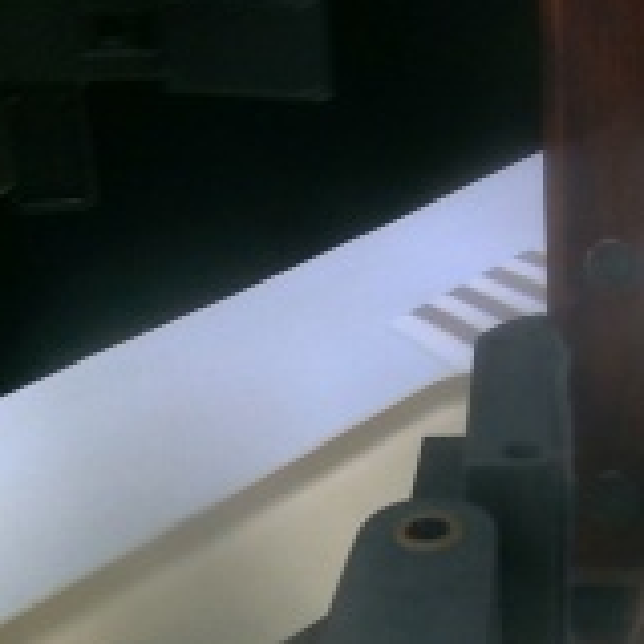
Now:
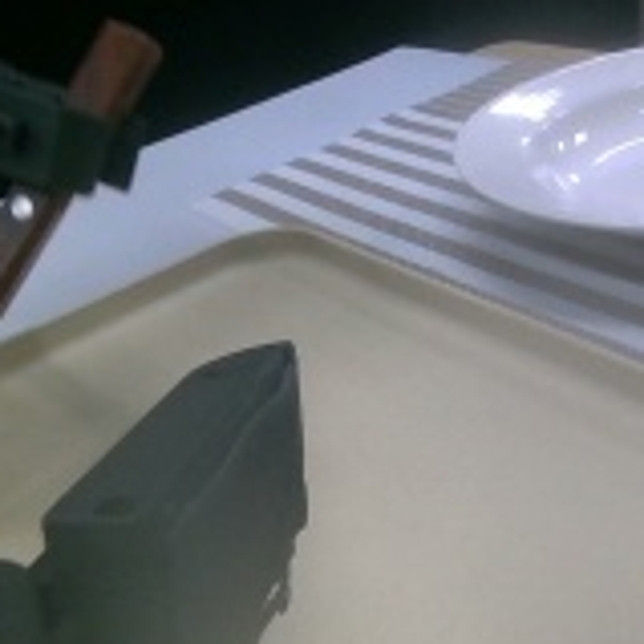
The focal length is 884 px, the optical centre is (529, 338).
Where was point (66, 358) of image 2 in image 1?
[282, 517]
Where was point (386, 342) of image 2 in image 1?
hidden
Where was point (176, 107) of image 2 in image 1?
[357, 180]
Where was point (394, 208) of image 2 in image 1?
hidden
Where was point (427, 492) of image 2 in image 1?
out of view
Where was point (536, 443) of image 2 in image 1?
out of view
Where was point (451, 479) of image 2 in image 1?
out of view
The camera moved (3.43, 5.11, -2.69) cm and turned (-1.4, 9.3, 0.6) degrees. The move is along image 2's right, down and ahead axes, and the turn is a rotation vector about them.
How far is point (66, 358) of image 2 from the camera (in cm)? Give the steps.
Match in image 1: (282, 517)
Lens distortion: small
Without the rotation = (282, 517) rotated by (1.4, -9.3, -0.6) degrees = (122, 508)
Shift in y = 508 - 358 = 150 px
Pixels from centre = 508 - 338 = 170 px
Depth = (focal length · move down - pixels from centre · move ahead) / shift = (884 · 5.11 - 170 · (-2.69)) / 150 = (4517.24 - (-457.3)) / 150 = 4974.54 / 150 = 33.2 cm
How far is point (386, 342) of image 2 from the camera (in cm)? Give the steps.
Match in image 1: hidden, so can't triangulate
Estimated depth ≈ 30.6 cm
